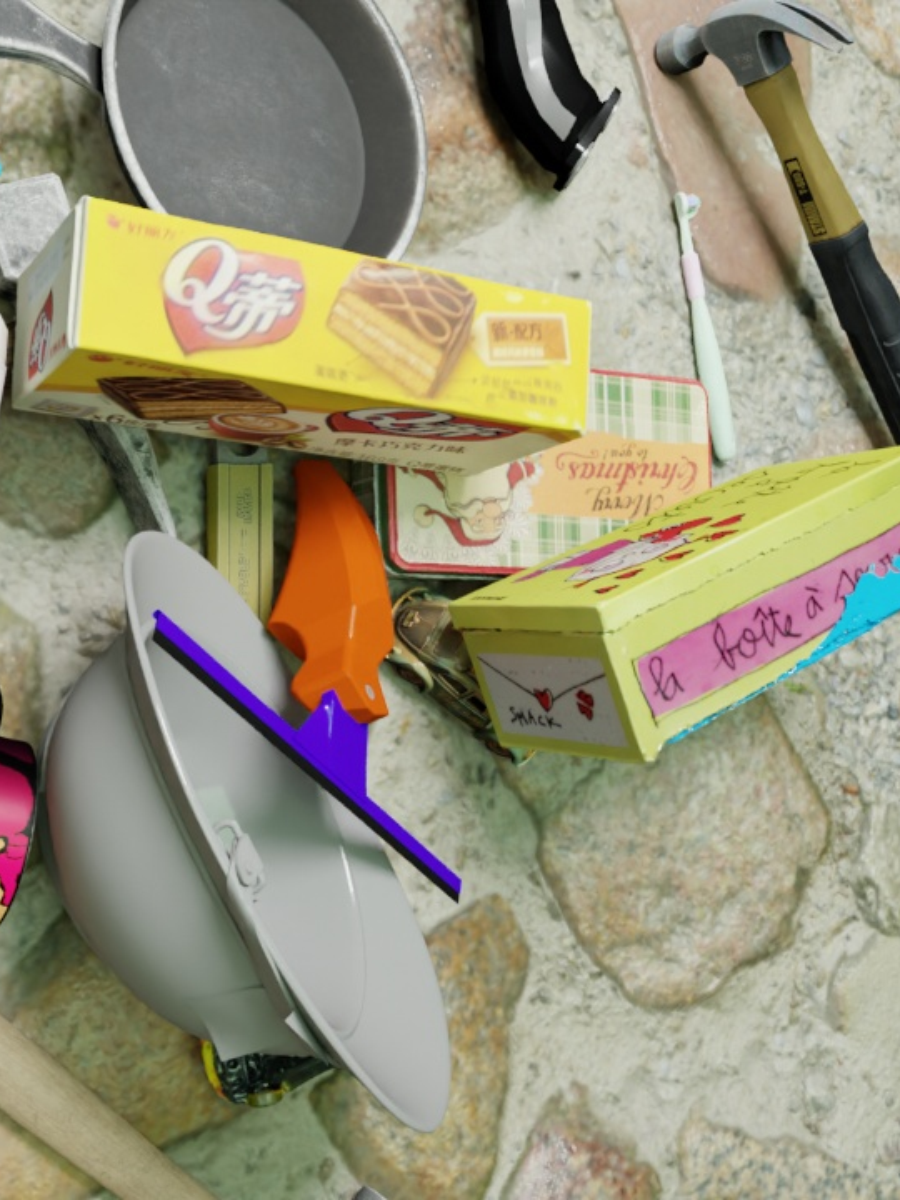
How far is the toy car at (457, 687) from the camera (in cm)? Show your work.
Edges: (417, 587), (512, 762)
Actual span parallel to the image plane ≈ 10.1 cm
Apparent span = √((512 - 417)² + (762 - 587)²) = 199 px
Focal length ≈ 1530 px
Distance = focal length × actual span / apparent span = 1530 × 10.1 / 199 = 77.7 cm
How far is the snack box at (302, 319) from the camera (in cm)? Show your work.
Edges: (18, 297), (587, 384)
Actual span parallel to the image plane ≈ 24.8 cm
Apparent span = √((587 - 18)² + (384 - 297)²) = 576 px
Distance = focal length × actual span / apparent span = 1530 × 24.8 / 576 = 65.9 cm
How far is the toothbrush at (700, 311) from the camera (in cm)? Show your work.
Edges: (683, 192), (726, 464)
Actual span parallel to the image plane ≈ 15.7 cm
Apparent span = √((726 - 683)² + (464 - 192)²) = 275 px
Distance = focal length × actual span / apparent span = 1530 × 15.7 / 275 = 87.3 cm
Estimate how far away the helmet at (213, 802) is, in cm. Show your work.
Edges: (125, 548), (436, 1128)
Actual span parallel to the image plane ≈ 27.7 cm
Apparent span = √((436 - 125)² + (1128 - 548)²) = 658 px
Distance = focal length × actual span / apparent span = 1530 × 27.7 / 658 = 64.4 cm
